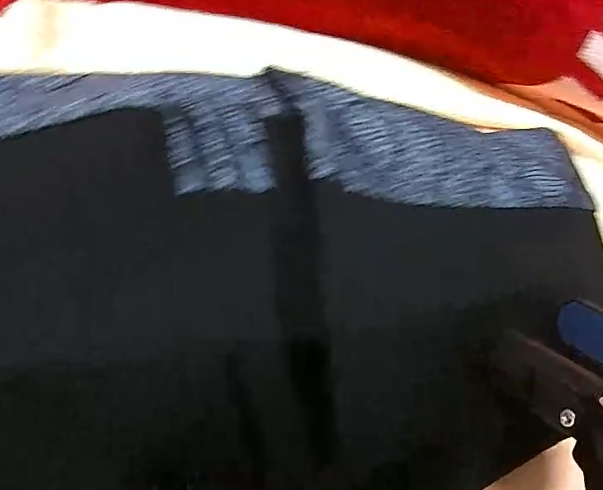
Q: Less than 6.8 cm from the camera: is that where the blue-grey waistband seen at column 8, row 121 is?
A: No.
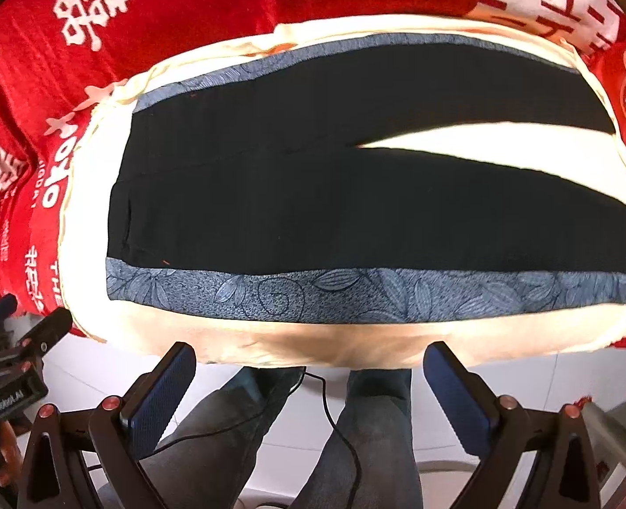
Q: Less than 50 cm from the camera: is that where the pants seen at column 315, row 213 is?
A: Yes.
